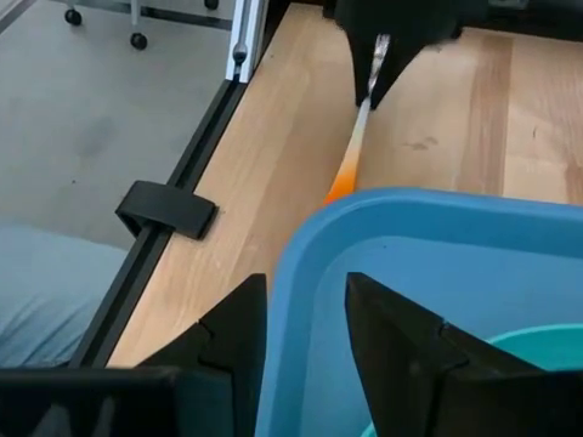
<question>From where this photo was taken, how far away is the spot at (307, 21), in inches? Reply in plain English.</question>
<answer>Along the camera's viewing axis, the spot at (307, 21) is 12.3 inches out.</answer>
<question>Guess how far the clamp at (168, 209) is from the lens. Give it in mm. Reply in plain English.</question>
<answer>The clamp at (168, 209) lies at roughly 222 millimeters from the camera.</answer>
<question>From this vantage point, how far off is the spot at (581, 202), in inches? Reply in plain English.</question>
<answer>In camera coordinates, the spot at (581, 202) has a depth of 9.1 inches.</answer>
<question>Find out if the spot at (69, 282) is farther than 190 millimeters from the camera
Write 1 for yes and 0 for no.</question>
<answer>1</answer>
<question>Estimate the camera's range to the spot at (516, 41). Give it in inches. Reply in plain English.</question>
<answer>Looking through the camera, the spot at (516, 41) is about 11.6 inches away.</answer>
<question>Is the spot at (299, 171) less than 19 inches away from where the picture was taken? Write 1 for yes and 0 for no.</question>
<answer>1</answer>
